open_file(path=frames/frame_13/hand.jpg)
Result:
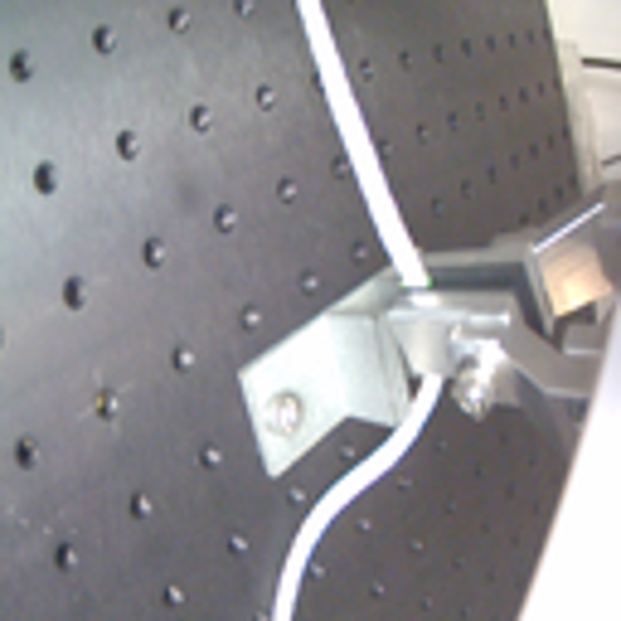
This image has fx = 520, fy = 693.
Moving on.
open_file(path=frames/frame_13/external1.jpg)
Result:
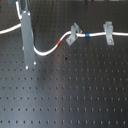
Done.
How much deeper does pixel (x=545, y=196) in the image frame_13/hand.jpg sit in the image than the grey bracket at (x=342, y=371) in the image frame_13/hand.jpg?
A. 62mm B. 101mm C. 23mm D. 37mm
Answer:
B. 101mm
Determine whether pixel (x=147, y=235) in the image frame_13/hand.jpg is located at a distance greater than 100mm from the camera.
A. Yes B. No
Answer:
A. Yes
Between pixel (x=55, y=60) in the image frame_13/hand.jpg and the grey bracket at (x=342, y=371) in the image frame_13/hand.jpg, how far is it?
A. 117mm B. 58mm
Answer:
A. 117mm
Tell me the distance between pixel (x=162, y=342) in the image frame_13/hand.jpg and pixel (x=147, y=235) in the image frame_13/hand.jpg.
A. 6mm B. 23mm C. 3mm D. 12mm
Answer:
B. 23mm
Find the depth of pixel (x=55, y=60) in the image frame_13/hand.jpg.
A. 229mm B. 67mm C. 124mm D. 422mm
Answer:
C. 124mm
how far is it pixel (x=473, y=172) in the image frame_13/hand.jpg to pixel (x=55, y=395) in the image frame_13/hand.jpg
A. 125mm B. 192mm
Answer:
B. 192mm
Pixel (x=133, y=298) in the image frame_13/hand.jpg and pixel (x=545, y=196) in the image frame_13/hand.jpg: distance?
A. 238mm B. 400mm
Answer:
A. 238mm
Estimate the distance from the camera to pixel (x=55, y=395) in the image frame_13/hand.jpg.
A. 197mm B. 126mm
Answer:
B. 126mm
